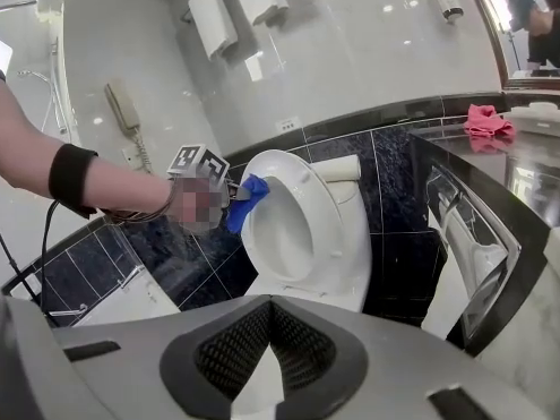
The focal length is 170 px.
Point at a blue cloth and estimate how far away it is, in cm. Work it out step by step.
Position in the image: (259, 188)
Endpoints: (227, 227), (262, 179)
Span in the image = √((262 - 227)² + (227 - 179)²) = 59 px
Real span ≈ 14.7 cm
Distance from the camera = focal length × real span / span in the image = 170 × 14.7 / 59 = 42.4 cm
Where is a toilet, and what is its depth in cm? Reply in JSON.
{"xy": [307, 242], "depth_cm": 50.8}
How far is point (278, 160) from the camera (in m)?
0.473
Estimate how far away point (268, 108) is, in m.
0.613
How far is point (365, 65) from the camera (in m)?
0.386
